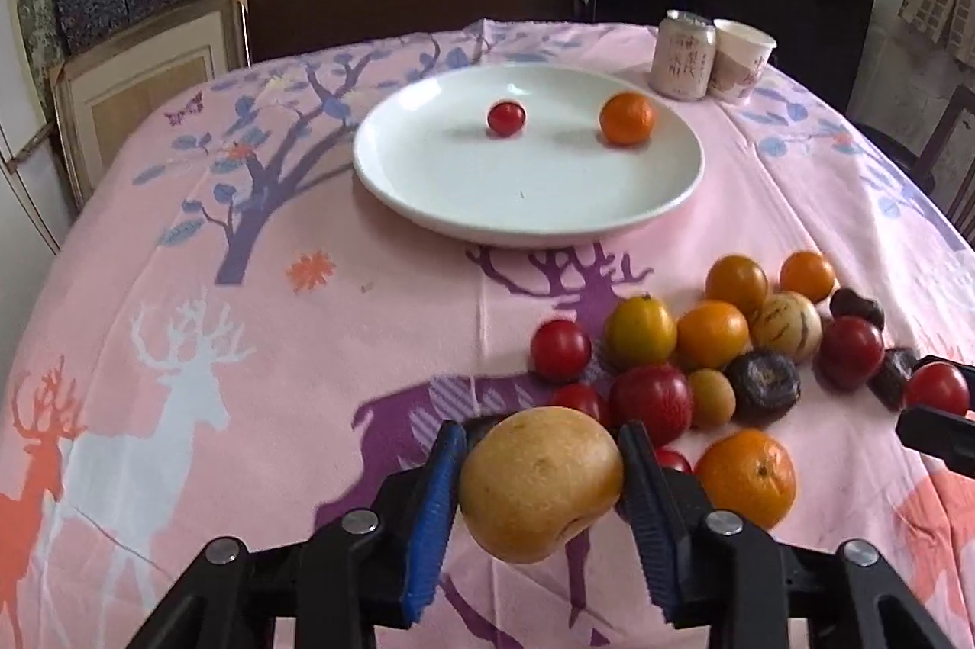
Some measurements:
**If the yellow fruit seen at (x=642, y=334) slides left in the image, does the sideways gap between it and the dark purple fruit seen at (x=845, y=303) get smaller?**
no

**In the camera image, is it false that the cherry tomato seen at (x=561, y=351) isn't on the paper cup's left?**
yes

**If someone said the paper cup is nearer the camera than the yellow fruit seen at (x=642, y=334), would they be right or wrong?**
wrong

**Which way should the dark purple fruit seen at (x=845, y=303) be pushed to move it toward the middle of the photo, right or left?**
left

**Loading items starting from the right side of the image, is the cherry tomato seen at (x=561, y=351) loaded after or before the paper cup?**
after

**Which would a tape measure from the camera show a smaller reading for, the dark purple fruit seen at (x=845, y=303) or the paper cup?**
the dark purple fruit

